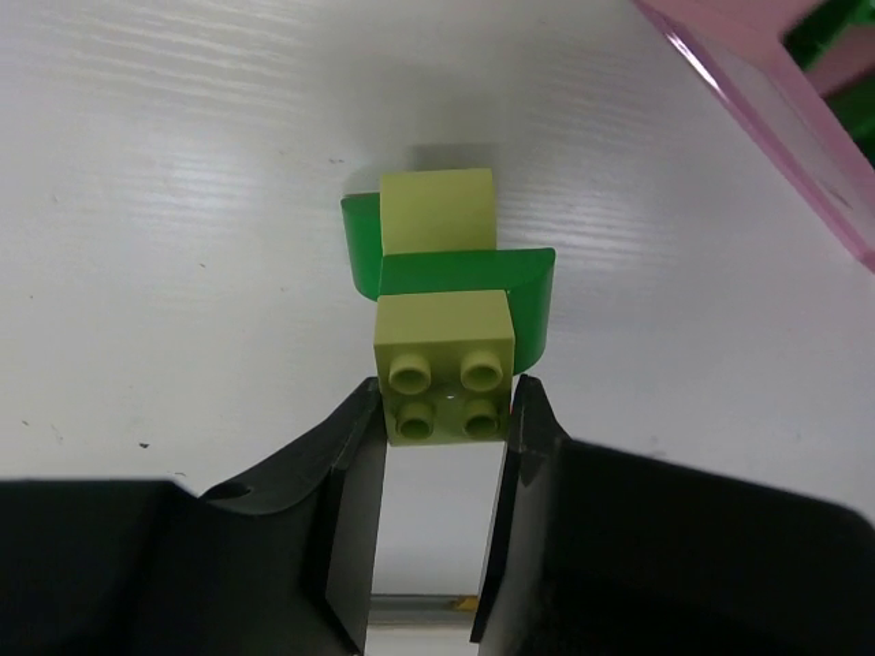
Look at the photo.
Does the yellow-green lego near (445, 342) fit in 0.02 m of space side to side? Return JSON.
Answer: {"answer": false}
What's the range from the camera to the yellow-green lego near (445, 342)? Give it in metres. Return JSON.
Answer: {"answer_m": 0.121}
